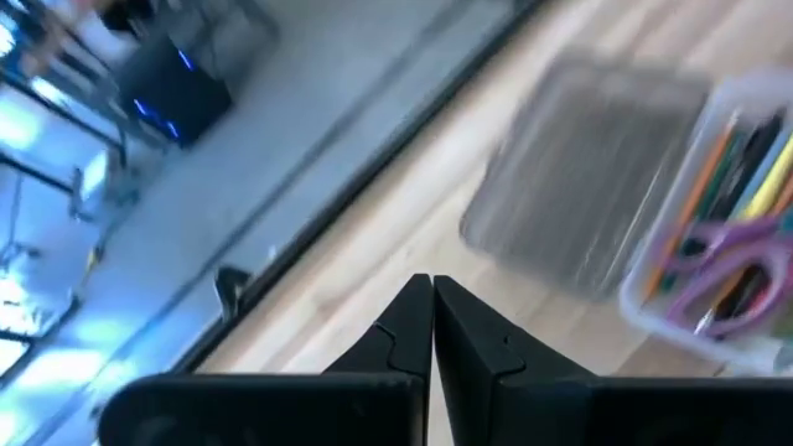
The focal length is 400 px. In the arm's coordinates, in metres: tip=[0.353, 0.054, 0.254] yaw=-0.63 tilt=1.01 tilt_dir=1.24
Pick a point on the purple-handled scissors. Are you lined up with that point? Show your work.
Purple-handled scissors: at (726, 268)
Spot straight below the gripper: (556, 423)
Error right in the picture ≈ 0.136 m
Error up in the picture ≈ 0.088 m
Picture right, in the arm's axes = (cos(yaw), sin(yaw)) = (cos(-0.63), sin(-0.63)) = (0.808, -0.589)
Picture up, in the arm's axes = (-sin(yaw), cos(yaw)) = (0.589, 0.808)
Move = error right · picture right + error up · picture up = 0.136 · (0.808, -0.589) + 0.088 · (0.589, 0.808) = (0.162, -0.009) m
New position = tip + move = (0.353, 0.054) + (0.162, -0.009) = (0.515, 0.045) m
Distance to move = √(0.162² + (-0.009)²) = 0.162 m
Lined up (within 0.02 m)? 0.162 ≥ 0.02, so no
